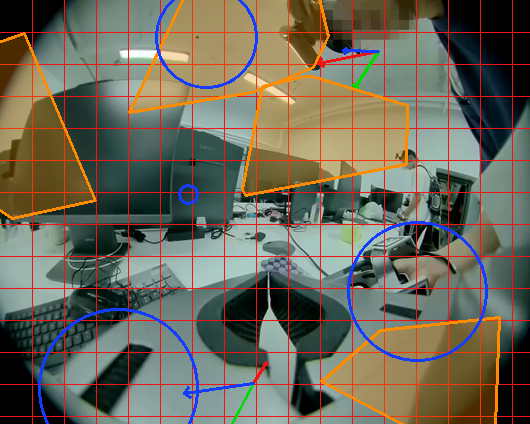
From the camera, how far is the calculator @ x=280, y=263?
Around 27.0 centimeters

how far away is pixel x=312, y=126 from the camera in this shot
Around 281.2 centimeters

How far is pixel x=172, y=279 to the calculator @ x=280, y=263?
Around 22.7 centimeters

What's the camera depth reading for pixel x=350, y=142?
Around 215.2 centimeters

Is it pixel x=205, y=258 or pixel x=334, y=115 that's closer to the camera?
Pixel x=205, y=258

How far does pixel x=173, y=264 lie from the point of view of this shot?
Around 25.1 centimeters

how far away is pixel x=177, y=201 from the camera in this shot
Around 40.5 centimeters

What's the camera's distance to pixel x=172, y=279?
Around 19.1 centimeters

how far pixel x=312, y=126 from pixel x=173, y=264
Around 378.0 centimeters

